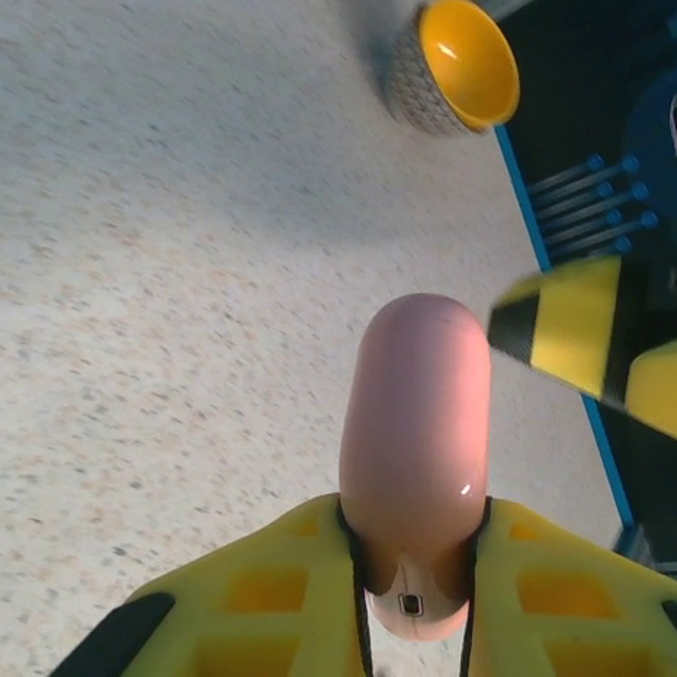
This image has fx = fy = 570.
Q1. How long is the closed salmon-pink charging case physically? A rough figure will do. Tell me briefly.
A1. Probably 5 cm.

Q2. Measure the width of the closed salmon-pink charging case from the image. A rough figure will do. Tell me briefly.
A2. 2 cm wide.

Q3. Who is nearer to the camera, the orange bowl or the closed salmon-pink charging case? Tell me briefly.
A3. That would be the closed salmon-pink charging case.

Q4. Distance between the orange bowl at (x=456, y=58) and the closed salmon-pink charging case at (x=417, y=430) please
A rough figure will do. Tell me briefly.
A4. Somewhere around 52 cm.

